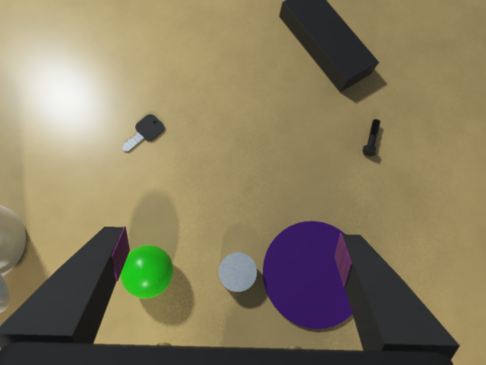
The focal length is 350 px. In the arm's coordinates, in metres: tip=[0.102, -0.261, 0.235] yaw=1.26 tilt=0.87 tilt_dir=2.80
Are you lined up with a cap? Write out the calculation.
Cap: at (238, 271)
Where the gripper would land if lowered vertically: (224, 266)
Offset right in the picture: about 0.012 m
Offset up in the picture: about -0.005 m
Picture right, in the arm's axes = (cos(yaw), sin(yaw)) = (cos(1.26), sin(1.26)) = (0.306, 0.952)
Picture up, in the arm's axes = (-sin(yaw), cos(yaw)) = (-0.952, 0.306)
Move = offset right * picture right + offset up * picture up = 0.012 * (0.306, 0.952) + (-0.005) * (-0.952, 0.306) = (0.008, 0.010) m
Goal = tip + move = (0.102, -0.261) + (0.008, 0.010) = (0.110, -0.251) m
Length of the move = sqrt(0.008^2 + 0.010^2) = 0.013 m
Lined up (within 0.02 m)? 0.013 < 0.02, so yes
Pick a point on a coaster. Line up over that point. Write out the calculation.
Coaster: at (306, 276)
Where the gripper would land if lowered vertically: (224, 266)
Offset right in the picture: about 0.074 m
Offset up in the picture: about -0.006 m
Picture right, in the arm's axes = (cos(yaw), sin(yaw)) = (cos(1.26), sin(1.26)) = (0.306, 0.952)
Picture up, in the arm's axes = (-sin(yaw), cos(yaw)) = (-0.952, 0.306)
Move = offset right * picture right + offset up * picture up = 0.074 * (0.306, 0.952) + (-0.006) * (-0.952, 0.306) = (0.028, 0.069) m
Goal = tip + move = (0.102, -0.261) + (0.028, 0.069) = (0.130, -0.192) m
Length of the move = sqrt(0.028^2 + 0.069^2) = 0.074 m
Lined up already (within 0.02 m)? 0.074 >= 0.02, so no
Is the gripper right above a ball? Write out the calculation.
Ball: at (146, 271)
Where the gripper would land if lowered vertically: (224, 266)
Offset right in the picture: about -0.060 m
Offset up in the picture: about -0.008 m
Picture right, in the arm's axes = (cos(yaw), sin(yaw)) = (cos(1.26), sin(1.26)) = (0.306, 0.952)
Picture up, in the arm's axes = (-sin(yaw), cos(yaw)) = (-0.952, 0.306)
Move = offset right * picture right + offset up * picture up = -0.060 * (0.306, 0.952) + (-0.008) * (-0.952, 0.306) = (-0.011, -0.060) m
Goal = tip + move = (0.102, -0.261) + (-0.011, -0.060) = (0.091, -0.321) m
Length of the move = sqrt((-0.011)^2 + (-0.060)^2) = 0.061 m
Lined up (within 0.02 m)? 0.061 >= 0.02, so no
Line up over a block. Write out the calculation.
Block: at (329, 41)
Where the gripper would land if lowered vertically: (224, 266)
Offset right in the picture: about 0.099 m
Offset up in the picture: about 0.234 m
Picture right, in the arm's axes = (cos(yaw), sin(yaw)) = (cos(1.26), sin(1.26)) = (0.306, 0.952)
Picture up, in the arm's axes = (-sin(yaw), cos(yaw)) = (-0.952, 0.306)
Move = offset right * picture right + offset up * picture up = 0.099 * (0.306, 0.952) + 0.234 * (-0.952, 0.306) = (-0.192, 0.166) m
Goal = tip + move = (0.102, -0.261) + (-0.192, 0.166) = (-0.090, -0.095) m
Length of the move = sqrt((-0.192)^2 + 0.166^2) = 0.254 m
Lined up already (within 0.02 m)? 0.254 >= 0.02, so no
